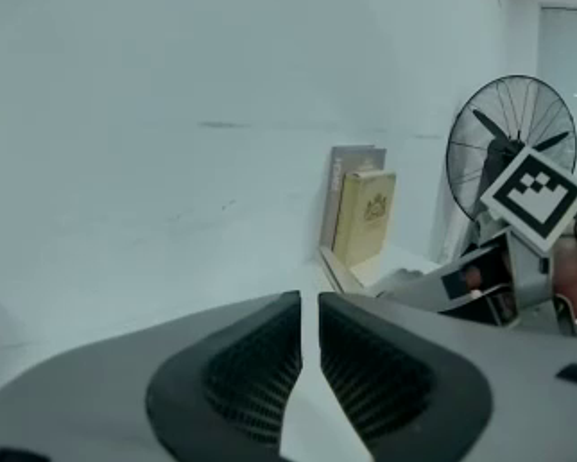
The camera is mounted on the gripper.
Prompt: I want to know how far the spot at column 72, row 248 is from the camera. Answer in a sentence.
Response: Along the camera's viewing axis, the spot at column 72, row 248 is 31.8 centimeters out.

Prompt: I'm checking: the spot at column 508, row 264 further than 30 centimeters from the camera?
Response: Nope.

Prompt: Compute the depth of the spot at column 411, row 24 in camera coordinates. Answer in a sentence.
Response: The depth at the spot at column 411, row 24 is 57.7 centimeters.

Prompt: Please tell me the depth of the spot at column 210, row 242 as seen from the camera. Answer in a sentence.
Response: The spot at column 210, row 242 has a depth from the camera of 45.2 centimeters.

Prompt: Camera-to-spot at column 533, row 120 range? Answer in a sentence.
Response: The spot at column 533, row 120 has a depth from the camera of 93.7 centimeters.

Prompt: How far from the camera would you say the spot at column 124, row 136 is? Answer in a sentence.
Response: Along the camera's viewing axis, the spot at column 124, row 136 is 30.3 centimeters out.

